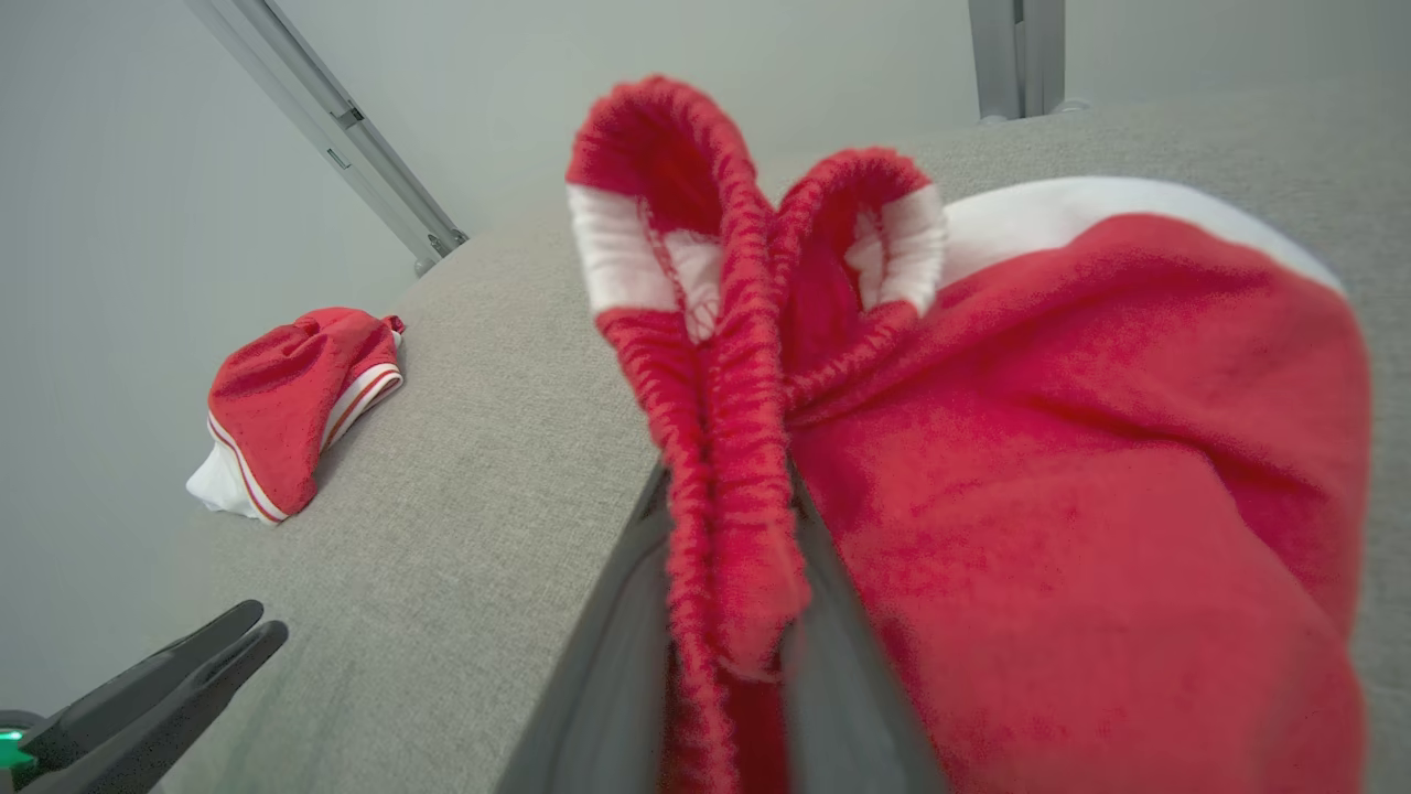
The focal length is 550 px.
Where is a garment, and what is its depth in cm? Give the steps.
Location: (301, 382)
Endpoints: (229, 356), (337, 440)
Size in pixels = sqrt((337 - 229)**2 + (440 - 356)**2) = 137 px
Physical size ~ 7.9 cm
Distance from the camera = focal length * physical size / size in pixels = 550 * 7.9 / 137 = 31.7 cm
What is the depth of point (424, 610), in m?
0.220
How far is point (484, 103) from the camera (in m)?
0.795
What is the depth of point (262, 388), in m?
0.325
